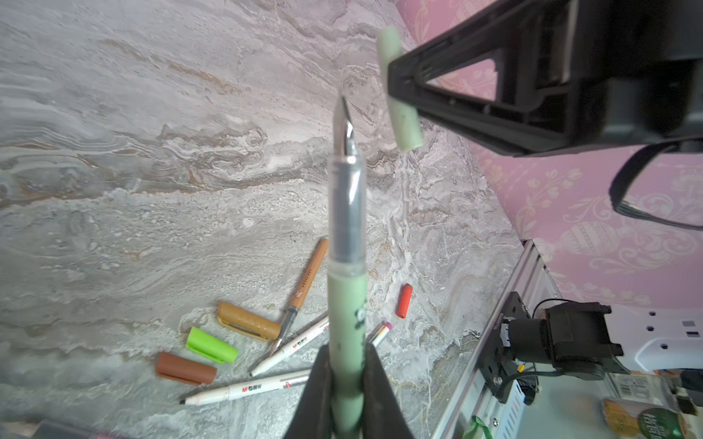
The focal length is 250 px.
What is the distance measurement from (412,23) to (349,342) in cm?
80.4

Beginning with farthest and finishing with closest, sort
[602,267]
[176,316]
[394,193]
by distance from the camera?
[602,267], [394,193], [176,316]

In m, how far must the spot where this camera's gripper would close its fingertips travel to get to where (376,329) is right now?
0.223

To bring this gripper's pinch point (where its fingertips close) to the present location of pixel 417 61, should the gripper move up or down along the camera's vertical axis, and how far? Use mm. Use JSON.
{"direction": "up", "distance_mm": 120}

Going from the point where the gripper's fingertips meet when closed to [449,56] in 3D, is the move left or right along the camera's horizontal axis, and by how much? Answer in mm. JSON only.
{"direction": "right", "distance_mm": 47}

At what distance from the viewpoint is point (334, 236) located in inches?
2.56

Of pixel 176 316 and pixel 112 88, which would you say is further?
pixel 112 88

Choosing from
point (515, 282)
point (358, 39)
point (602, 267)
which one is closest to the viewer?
point (358, 39)

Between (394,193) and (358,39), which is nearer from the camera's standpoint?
(394,193)

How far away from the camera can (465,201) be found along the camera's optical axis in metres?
0.518

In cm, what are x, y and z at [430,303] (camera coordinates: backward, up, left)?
(-36.6, -12.2, -12.1)

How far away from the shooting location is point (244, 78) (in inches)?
12.01

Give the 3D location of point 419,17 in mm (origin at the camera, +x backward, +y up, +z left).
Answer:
(-648, 490, -185)

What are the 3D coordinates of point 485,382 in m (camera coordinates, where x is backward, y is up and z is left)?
(-0.381, -0.241, -0.211)

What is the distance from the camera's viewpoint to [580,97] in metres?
0.093

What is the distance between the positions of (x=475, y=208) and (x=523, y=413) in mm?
344

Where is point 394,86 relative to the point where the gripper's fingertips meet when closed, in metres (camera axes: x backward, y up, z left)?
(-0.027, 0.110, -0.023)

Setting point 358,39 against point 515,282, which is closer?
point 358,39

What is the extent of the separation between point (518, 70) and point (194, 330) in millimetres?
266

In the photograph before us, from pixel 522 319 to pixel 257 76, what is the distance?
54.4 centimetres

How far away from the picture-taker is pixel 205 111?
265mm

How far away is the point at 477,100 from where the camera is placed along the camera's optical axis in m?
0.110

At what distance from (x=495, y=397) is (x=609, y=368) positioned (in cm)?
14.6

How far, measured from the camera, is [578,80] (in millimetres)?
92

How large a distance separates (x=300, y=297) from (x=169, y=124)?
0.671ft

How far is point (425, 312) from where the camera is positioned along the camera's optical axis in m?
0.354

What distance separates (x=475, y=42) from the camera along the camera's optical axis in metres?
0.110
